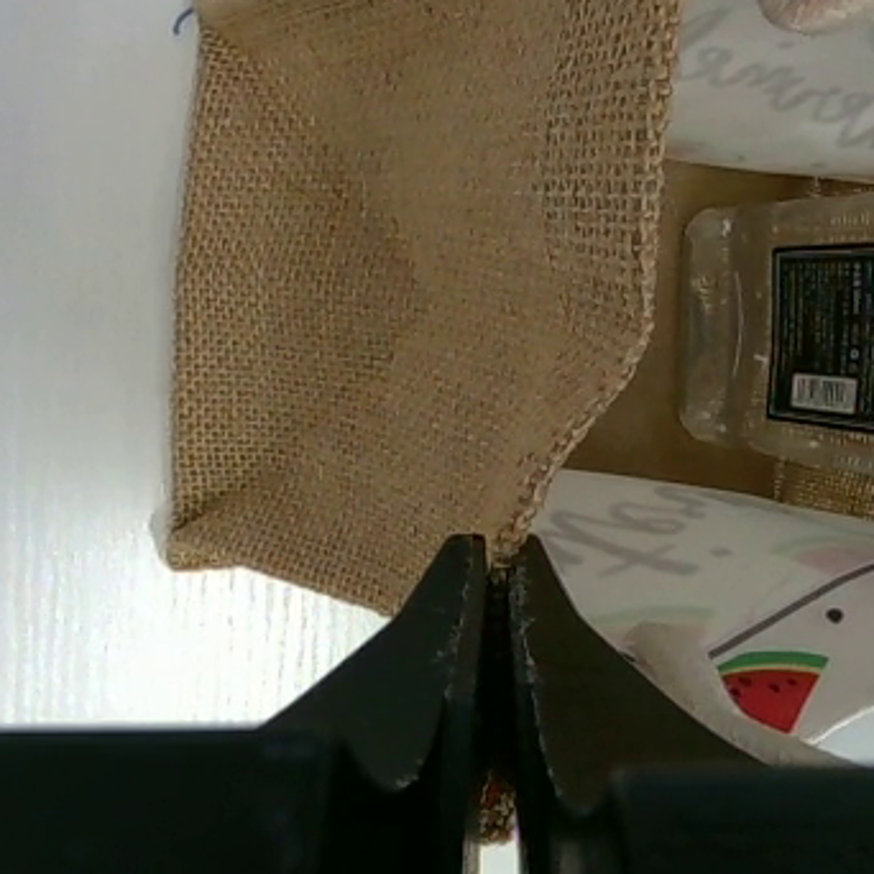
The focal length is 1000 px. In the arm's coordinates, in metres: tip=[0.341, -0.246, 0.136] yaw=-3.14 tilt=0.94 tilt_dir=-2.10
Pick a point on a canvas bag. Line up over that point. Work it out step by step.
Canvas bag: at (399, 279)
Spot straight below the gripper: (273, 487)
Error right in the picture ≈ 0.015 m
Error up in the picture ≈ 0.044 m
Picture right, in the arm's axes = (cos(yaw), sin(yaw)) = (cos(-3.14), sin(-3.14)) = (-1.000, -0.002)
Picture up, in the arm's axes = (-sin(yaw), cos(yaw)) = (0.002, -1.000)
Move = error right × picture right + error up × picture up = 0.015 × (-1.000, -0.002) + 0.044 × (0.002, -1.000) = (-0.015, -0.044) m
New position = tip + move = (0.341, -0.246) + (-0.015, -0.044) = (0.326, -0.290) m
Distance to move = √((-0.015)² + (-0.044)²) = 0.046 m
Lined up to begin with (within 0.02 m)? 0.046 ≥ 0.02, so no
